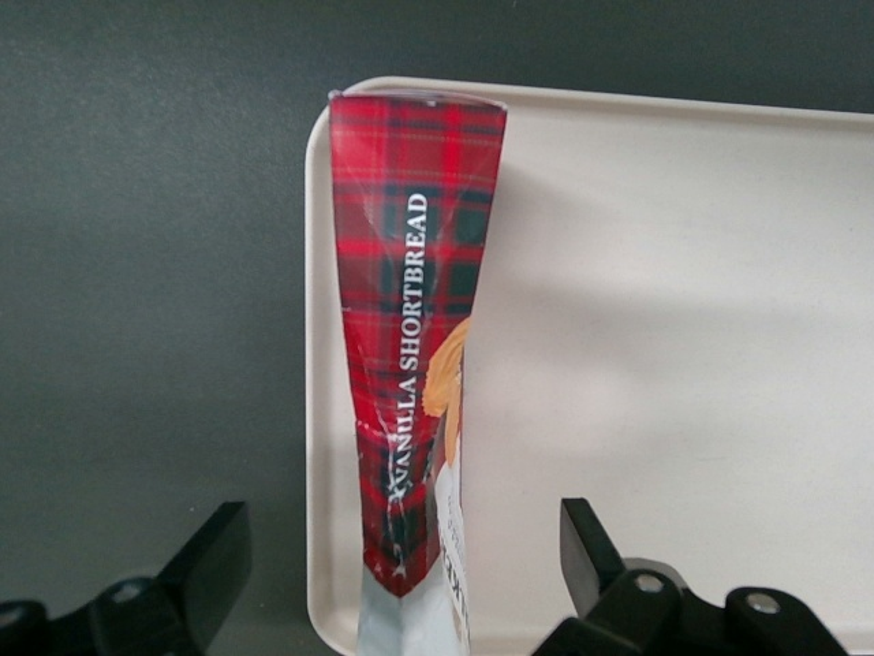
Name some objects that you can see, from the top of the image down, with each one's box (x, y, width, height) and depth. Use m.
white plastic tray: [306, 78, 568, 578]; 0.245 m
red plaid shortbread package: [330, 93, 177, 563]; 0.121 m

